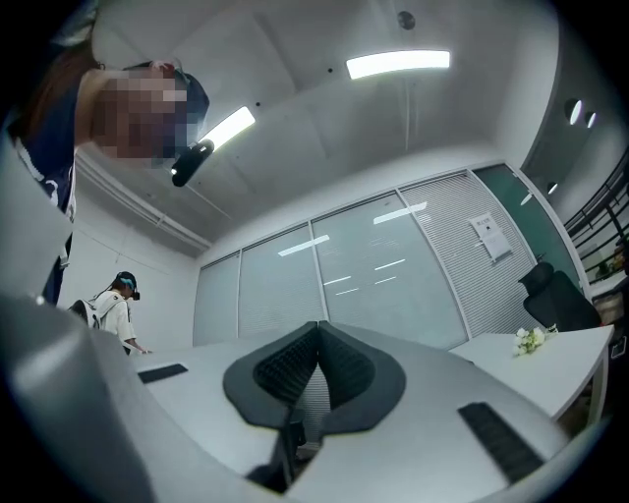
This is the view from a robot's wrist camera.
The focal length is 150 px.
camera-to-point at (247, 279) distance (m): 1.74
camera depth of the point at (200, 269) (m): 2.22
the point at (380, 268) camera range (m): 1.25
